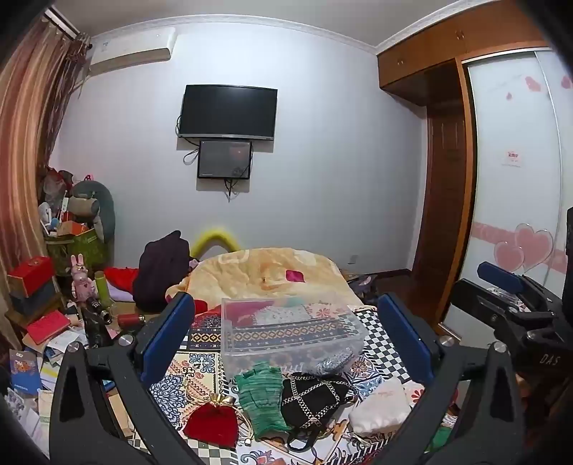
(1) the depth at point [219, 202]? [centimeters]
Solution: 165.9 centimeters
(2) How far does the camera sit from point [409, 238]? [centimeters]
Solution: 231.1 centimeters
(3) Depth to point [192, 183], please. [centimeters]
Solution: 156.4 centimeters
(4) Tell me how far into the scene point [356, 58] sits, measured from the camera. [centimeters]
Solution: 164.9 centimeters
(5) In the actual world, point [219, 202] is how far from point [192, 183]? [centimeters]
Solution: 26.4 centimeters
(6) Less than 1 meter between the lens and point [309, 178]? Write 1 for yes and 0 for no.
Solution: 0
